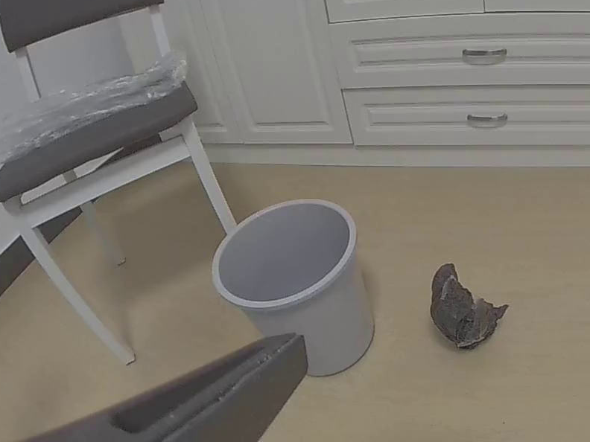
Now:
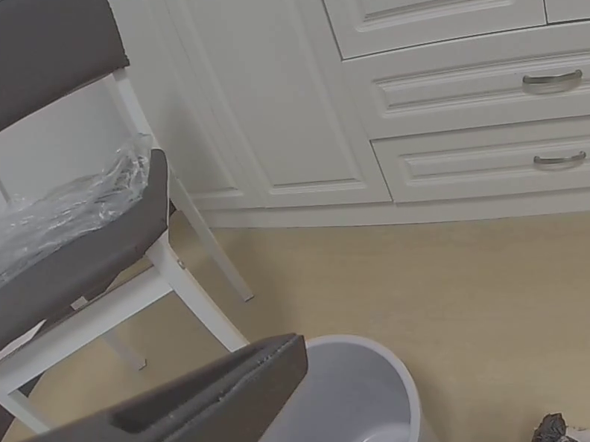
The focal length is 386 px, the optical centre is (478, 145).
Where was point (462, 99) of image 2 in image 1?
[417, 63]
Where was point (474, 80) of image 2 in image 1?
[427, 49]
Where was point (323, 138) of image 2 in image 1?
[304, 85]
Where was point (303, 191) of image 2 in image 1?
[280, 130]
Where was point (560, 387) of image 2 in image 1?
[464, 279]
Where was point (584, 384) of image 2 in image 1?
[483, 278]
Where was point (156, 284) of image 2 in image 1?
[178, 150]
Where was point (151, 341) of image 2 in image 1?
[132, 244]
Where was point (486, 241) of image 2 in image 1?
[424, 181]
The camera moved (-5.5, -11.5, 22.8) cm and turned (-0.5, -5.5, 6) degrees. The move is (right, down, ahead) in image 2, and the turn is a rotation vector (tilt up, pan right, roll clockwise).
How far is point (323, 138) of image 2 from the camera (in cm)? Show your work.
Same point in image 1: (304, 85)
Lens distortion: too large to triangulate
Depth by eye ≈ 83.2 cm
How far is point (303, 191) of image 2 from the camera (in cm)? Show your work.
Same point in image 1: (280, 130)
Lens distortion: too large to triangulate
Depth by eye ≈ 93.0 cm
